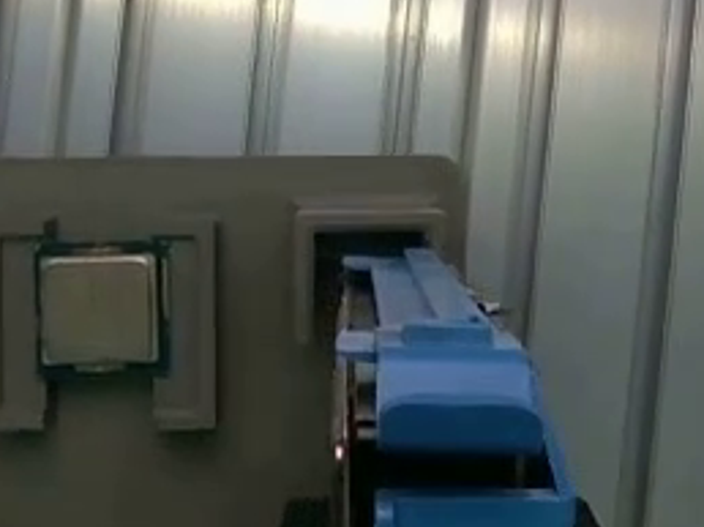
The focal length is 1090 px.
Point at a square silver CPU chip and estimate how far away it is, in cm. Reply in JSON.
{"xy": [99, 293], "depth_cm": 29.9}
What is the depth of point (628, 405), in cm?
32.0
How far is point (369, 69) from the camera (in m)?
0.32
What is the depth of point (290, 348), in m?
0.31
